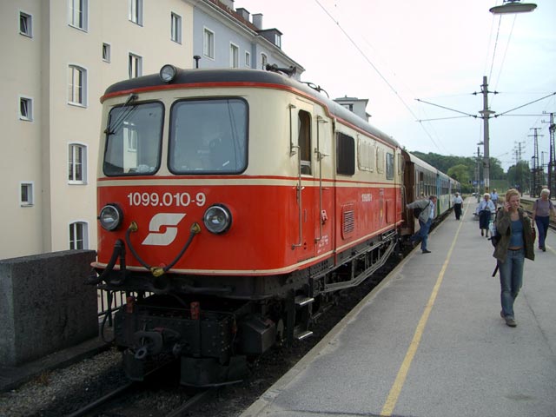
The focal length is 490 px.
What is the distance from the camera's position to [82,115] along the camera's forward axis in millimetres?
20328

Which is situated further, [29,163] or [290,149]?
[29,163]

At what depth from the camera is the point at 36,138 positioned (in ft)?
62.1

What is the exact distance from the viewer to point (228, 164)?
4867 mm

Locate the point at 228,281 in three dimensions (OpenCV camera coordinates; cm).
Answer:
(-49, 73, 491)

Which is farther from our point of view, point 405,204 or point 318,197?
point 405,204

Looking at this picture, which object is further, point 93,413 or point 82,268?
point 82,268

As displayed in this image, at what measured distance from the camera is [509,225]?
662 cm

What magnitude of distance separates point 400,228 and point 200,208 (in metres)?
10.3

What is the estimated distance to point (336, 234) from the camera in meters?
6.73

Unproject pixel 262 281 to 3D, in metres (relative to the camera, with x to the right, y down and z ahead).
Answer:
(-0.15, 0.73, 4.88)

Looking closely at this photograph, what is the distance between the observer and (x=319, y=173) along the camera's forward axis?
19.5ft

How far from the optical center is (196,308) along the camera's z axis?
482 centimetres

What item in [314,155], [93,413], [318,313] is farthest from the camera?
[318,313]

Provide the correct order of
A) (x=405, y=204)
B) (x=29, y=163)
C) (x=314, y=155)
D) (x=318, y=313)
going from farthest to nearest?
(x=29, y=163) > (x=405, y=204) > (x=318, y=313) > (x=314, y=155)

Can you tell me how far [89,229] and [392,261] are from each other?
12.9 meters

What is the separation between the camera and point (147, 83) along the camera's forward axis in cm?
527

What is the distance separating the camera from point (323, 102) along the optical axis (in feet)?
20.5

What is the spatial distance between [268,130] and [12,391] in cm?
380

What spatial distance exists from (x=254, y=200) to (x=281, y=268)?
74 centimetres

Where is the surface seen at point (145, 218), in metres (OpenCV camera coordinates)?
(-1.37, 0.10, 5.07)

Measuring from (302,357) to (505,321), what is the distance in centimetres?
299

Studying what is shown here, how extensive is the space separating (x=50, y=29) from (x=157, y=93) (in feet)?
54.3
